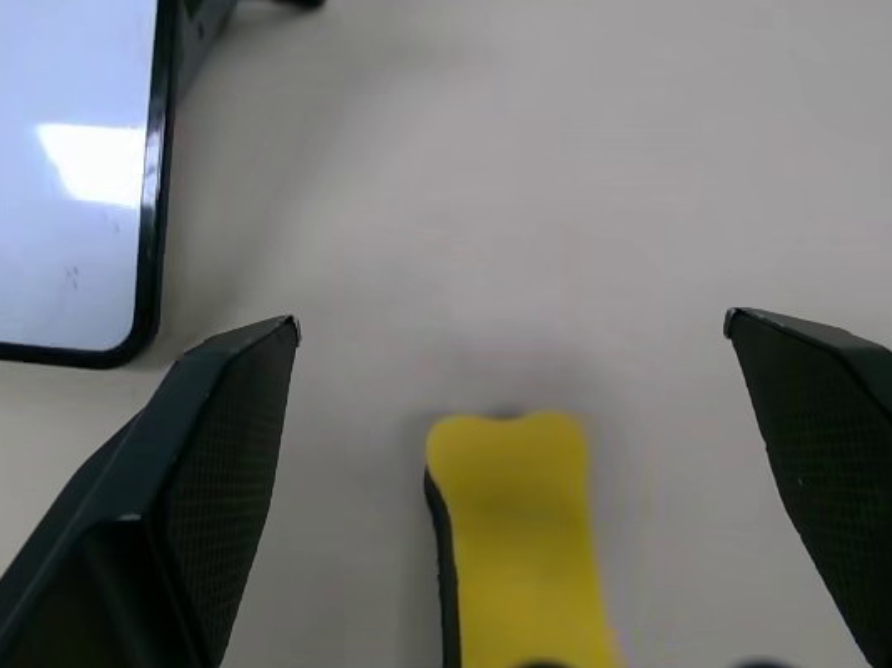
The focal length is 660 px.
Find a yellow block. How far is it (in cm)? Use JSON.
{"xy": [511, 476], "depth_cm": 15.0}
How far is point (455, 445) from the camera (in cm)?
15.3
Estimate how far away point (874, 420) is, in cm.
6.9
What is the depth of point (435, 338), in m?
0.18
